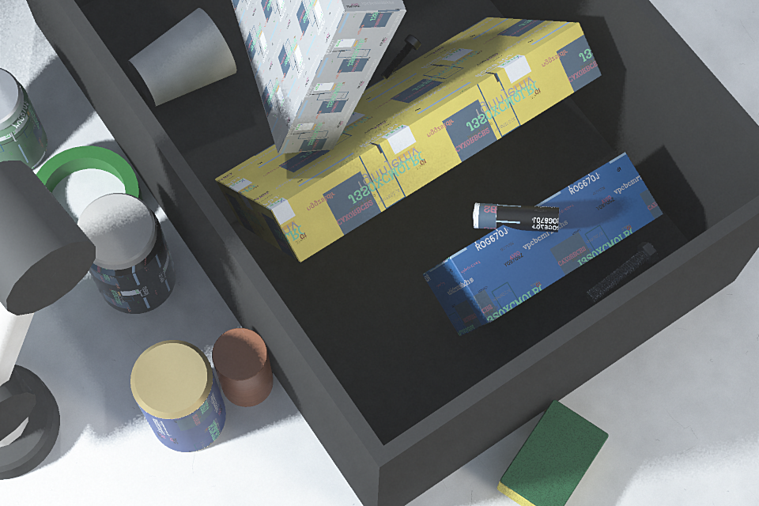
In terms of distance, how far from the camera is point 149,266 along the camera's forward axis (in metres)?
1.15

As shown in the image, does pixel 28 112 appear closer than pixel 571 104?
Yes

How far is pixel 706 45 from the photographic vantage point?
4.426ft

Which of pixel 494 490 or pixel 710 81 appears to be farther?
pixel 494 490

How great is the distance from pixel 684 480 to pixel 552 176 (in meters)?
0.31

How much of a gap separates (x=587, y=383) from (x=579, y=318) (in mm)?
224

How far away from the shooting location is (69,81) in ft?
4.35

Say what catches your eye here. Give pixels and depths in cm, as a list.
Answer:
- jar (128, 253): 112.8 cm
- sponge (553, 458): 115.5 cm

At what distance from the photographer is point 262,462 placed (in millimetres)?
1189

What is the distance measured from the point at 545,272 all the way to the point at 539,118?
0.24m

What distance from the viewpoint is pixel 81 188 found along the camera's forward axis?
4.211 ft

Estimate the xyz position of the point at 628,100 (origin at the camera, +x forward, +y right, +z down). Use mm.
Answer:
(1217, 222, -137)

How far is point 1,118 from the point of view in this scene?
1194 millimetres

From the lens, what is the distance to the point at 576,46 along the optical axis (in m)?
1.16

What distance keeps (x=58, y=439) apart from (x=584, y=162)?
54.9 centimetres

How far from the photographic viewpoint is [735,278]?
1250 millimetres

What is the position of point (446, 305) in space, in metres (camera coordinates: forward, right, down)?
(1.162, 0.057, 0.045)

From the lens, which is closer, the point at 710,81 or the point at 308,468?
the point at 710,81
